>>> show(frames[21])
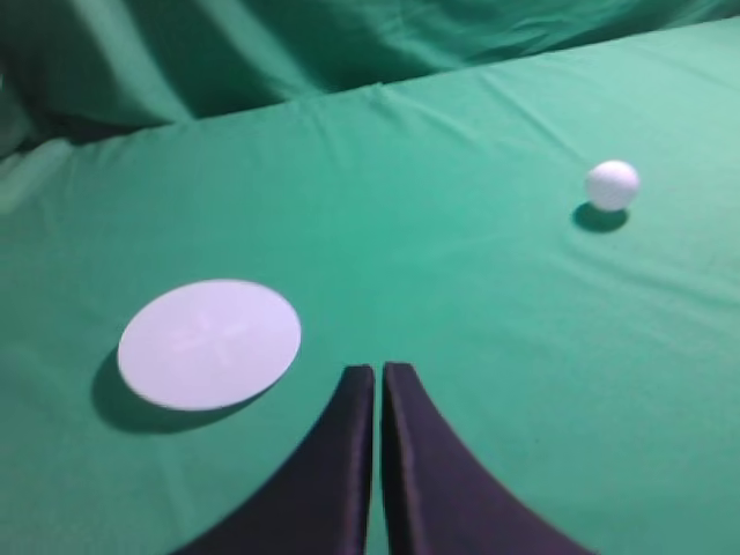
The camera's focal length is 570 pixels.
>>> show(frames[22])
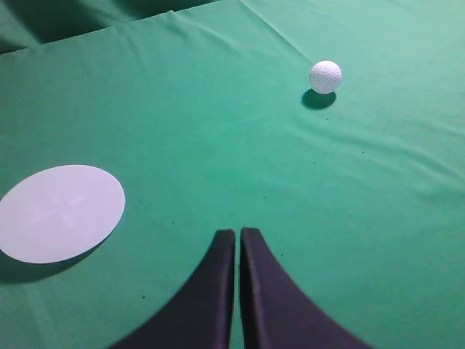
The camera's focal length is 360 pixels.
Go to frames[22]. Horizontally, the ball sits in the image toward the right.
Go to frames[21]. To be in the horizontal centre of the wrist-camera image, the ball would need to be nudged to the left.
